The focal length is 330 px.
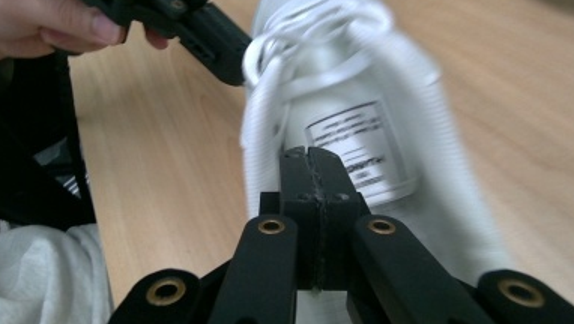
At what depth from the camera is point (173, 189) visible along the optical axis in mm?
243

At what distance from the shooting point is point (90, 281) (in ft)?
0.827

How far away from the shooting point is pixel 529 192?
16.3 cm

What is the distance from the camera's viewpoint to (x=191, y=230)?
22.1cm

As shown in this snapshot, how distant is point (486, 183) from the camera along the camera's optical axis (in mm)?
171

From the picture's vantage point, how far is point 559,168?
163mm

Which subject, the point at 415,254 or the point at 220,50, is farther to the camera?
the point at 220,50

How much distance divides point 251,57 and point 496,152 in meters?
0.138

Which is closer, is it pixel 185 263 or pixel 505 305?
pixel 505 305

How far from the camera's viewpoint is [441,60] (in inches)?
8.40

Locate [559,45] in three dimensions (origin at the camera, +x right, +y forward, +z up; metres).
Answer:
(0.158, 0.191, 0.068)

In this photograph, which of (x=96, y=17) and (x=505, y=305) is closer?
(x=505, y=305)

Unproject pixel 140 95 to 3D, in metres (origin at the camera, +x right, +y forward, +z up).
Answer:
(-0.142, 0.312, 0.065)

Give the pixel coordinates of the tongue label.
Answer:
[353,153]

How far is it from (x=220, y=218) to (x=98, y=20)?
132 mm

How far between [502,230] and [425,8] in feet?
0.543

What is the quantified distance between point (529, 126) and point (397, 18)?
0.120m

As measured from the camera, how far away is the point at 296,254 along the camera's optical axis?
0.066m
